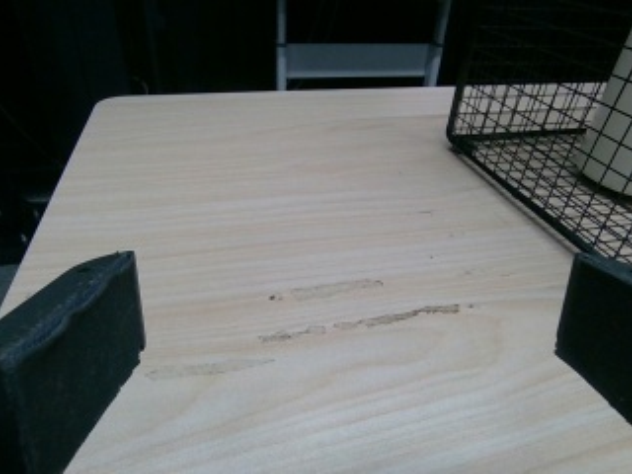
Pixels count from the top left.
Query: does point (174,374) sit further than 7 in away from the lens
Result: yes
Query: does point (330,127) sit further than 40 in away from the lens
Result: no
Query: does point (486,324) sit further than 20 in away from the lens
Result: no
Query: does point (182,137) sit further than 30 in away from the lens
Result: no
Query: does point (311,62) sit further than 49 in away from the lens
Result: yes
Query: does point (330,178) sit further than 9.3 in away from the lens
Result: yes
